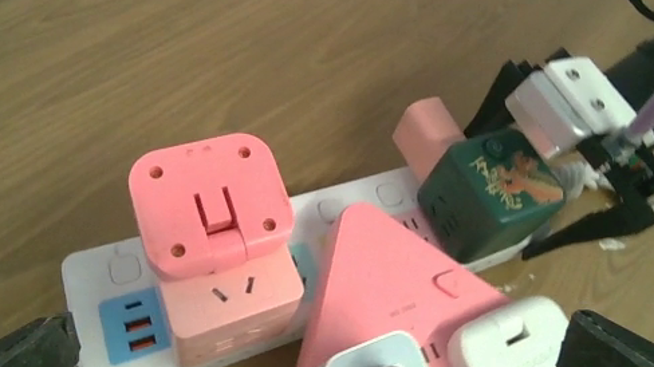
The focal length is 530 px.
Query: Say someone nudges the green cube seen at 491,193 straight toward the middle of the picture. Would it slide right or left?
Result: left
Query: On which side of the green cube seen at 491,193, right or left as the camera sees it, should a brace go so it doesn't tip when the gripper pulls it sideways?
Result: left
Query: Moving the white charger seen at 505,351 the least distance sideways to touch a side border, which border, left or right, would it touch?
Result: right
